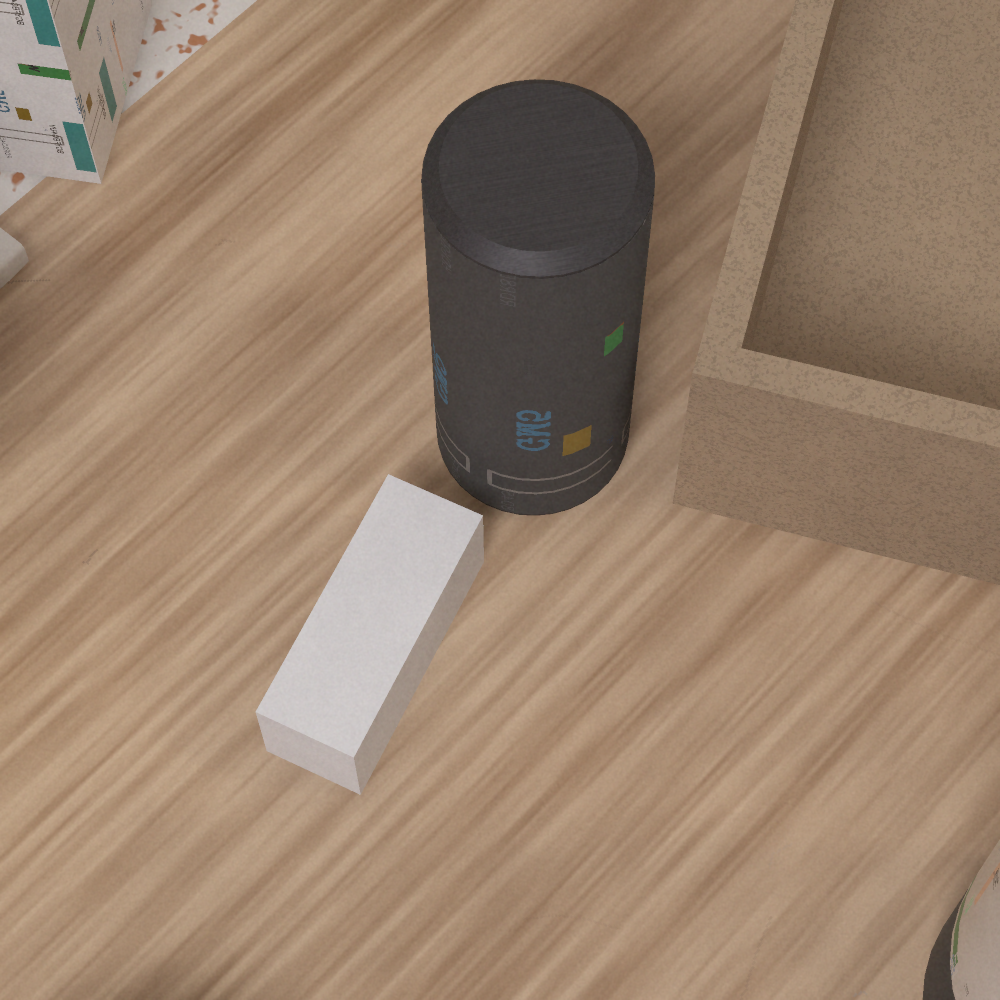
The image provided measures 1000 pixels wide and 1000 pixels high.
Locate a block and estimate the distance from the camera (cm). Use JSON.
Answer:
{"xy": [372, 634], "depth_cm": 58.4}

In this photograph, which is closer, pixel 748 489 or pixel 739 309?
pixel 739 309

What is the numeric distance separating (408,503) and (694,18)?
0.648 ft

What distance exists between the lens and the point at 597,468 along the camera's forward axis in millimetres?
613

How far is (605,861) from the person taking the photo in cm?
58.9

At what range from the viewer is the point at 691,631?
0.616 metres

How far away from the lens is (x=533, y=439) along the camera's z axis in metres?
0.584

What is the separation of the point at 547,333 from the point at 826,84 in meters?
0.194

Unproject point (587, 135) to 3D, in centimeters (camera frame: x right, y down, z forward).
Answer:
(2.0, -8.3, 52.3)

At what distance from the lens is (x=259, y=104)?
0.688 m

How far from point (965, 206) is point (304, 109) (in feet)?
0.645

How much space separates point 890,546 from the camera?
619 millimetres

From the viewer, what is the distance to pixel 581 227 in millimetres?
513

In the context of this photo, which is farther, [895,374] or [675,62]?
[675,62]

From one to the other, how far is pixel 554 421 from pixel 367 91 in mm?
162

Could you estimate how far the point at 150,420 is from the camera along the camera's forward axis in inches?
25.32

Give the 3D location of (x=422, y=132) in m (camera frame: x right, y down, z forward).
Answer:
(-0.023, -0.109, 0.684)

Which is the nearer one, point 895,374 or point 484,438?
point 484,438
